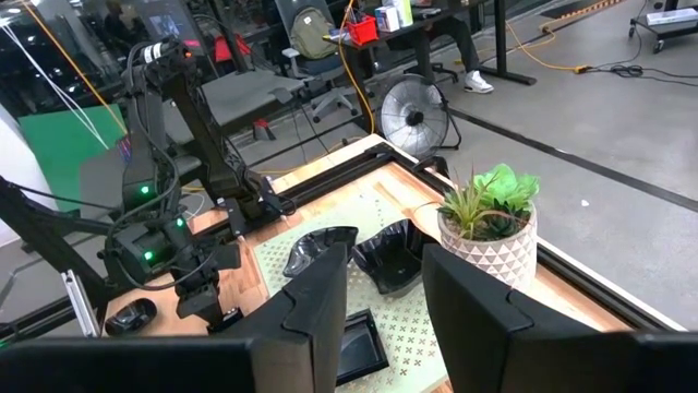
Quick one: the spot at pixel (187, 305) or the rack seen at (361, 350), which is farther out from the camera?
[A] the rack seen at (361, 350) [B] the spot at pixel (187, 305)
[B] the spot at pixel (187, 305)

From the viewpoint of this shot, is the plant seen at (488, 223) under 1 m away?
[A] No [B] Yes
[B] Yes

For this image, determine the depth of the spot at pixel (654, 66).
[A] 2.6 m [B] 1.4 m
[A] 2.6 m

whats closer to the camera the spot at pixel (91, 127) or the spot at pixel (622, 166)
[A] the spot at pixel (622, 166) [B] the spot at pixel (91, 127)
[A] the spot at pixel (622, 166)

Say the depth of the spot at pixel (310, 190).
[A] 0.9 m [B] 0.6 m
[A] 0.9 m

